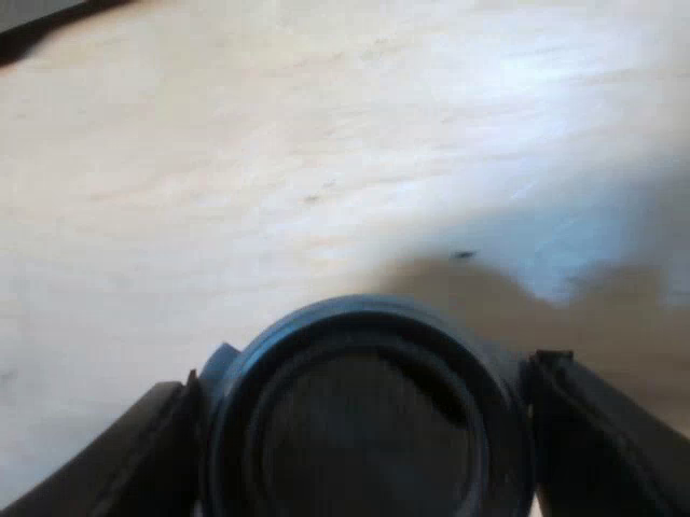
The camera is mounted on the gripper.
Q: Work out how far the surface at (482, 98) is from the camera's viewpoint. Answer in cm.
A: roughly 15.0 cm
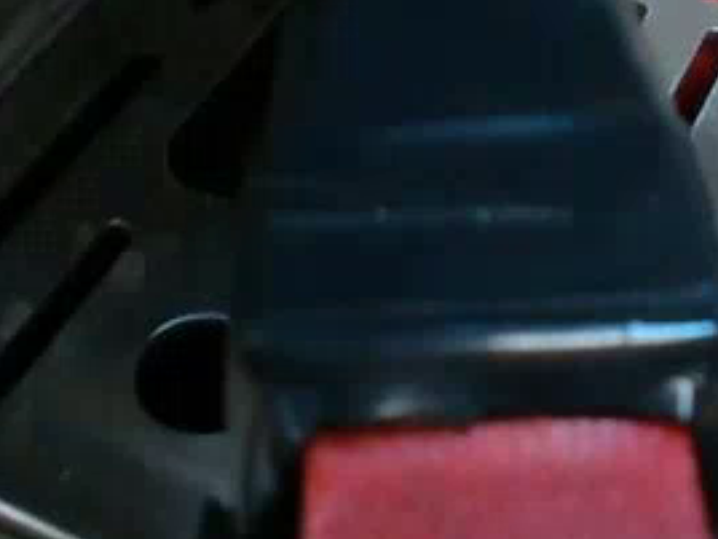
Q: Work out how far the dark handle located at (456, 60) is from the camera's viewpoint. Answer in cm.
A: roughly 9.2 cm
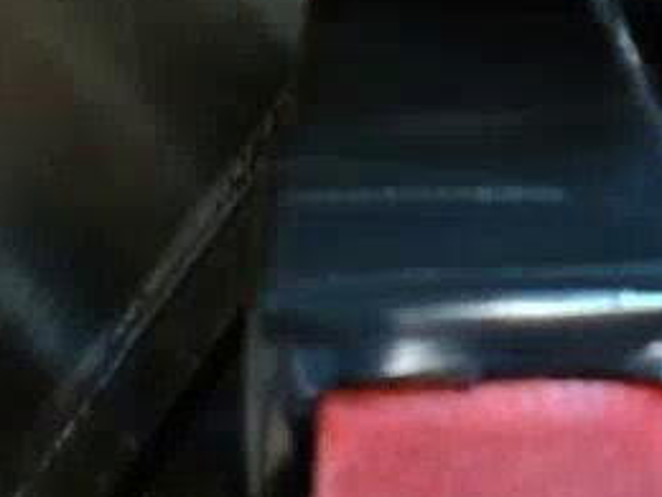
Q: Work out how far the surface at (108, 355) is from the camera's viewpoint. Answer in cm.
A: roughly 27.0 cm
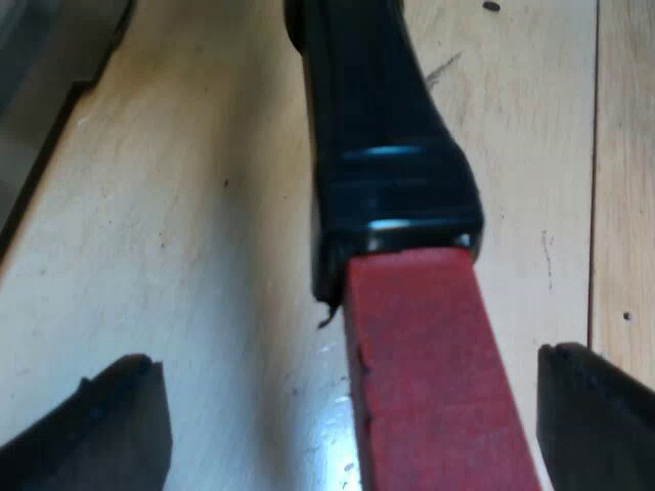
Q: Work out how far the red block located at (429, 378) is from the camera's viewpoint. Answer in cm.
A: roughly 8.1 cm
